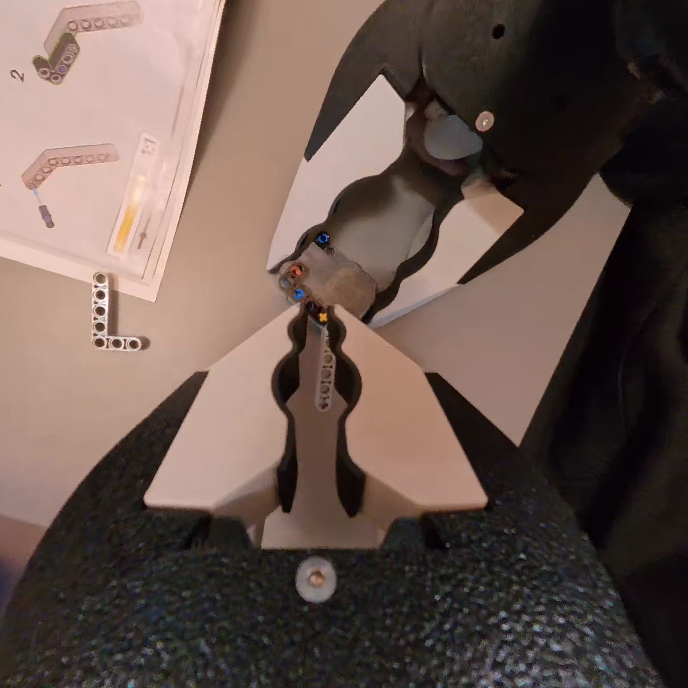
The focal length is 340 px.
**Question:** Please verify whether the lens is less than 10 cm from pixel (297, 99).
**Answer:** no

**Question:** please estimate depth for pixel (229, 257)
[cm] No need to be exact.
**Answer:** 18 cm

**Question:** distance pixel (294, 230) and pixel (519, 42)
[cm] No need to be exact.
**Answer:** 10 cm

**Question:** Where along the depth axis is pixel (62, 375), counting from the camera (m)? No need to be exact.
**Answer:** 0.17 m

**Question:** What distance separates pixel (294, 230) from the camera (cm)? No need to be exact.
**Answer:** 16 cm

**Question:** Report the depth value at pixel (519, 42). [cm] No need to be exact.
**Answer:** 11 cm

